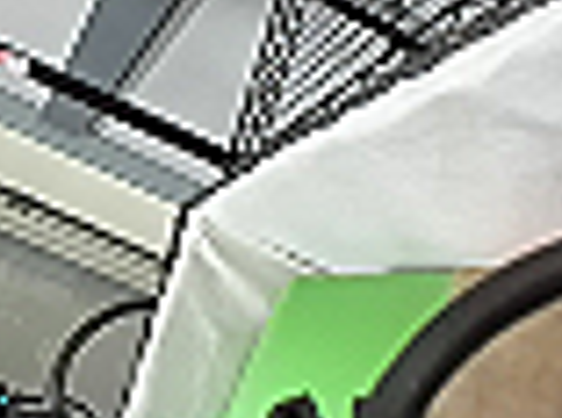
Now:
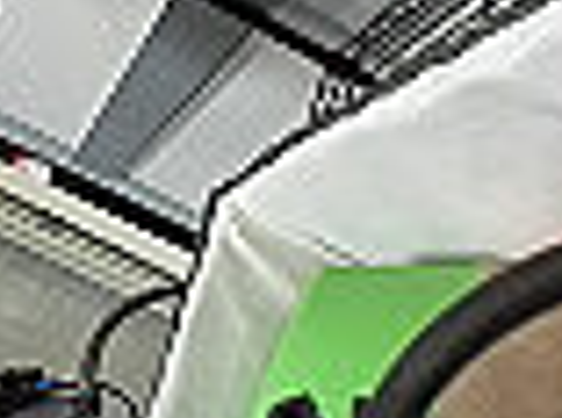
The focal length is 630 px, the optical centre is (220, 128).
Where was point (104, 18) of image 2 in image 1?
out of view
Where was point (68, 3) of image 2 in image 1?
out of view
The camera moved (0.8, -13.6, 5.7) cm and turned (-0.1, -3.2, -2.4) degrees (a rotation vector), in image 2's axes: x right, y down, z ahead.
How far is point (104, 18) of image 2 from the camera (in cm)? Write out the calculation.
Match in image 1: out of view, so can't triangulate
Depth by eye: about 110.1 cm
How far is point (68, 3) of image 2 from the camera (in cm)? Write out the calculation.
Match in image 1: out of view, so can't triangulate
Depth by eye: about 111.0 cm
